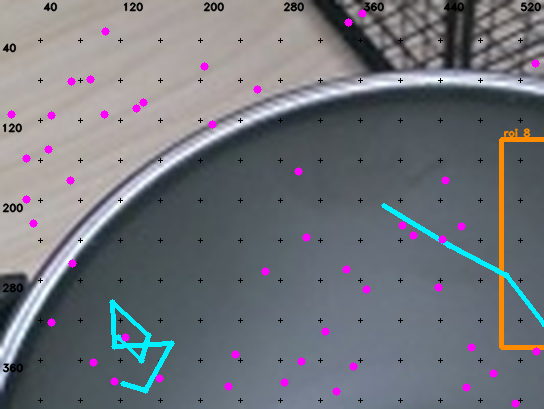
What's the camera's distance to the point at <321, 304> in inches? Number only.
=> 3.9
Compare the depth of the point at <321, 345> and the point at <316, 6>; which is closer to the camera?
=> point at <321, 345>
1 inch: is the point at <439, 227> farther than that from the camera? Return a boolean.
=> true
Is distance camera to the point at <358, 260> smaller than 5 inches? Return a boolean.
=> true
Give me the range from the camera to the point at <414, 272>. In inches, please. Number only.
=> 3.8
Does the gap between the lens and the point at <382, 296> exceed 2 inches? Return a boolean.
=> true
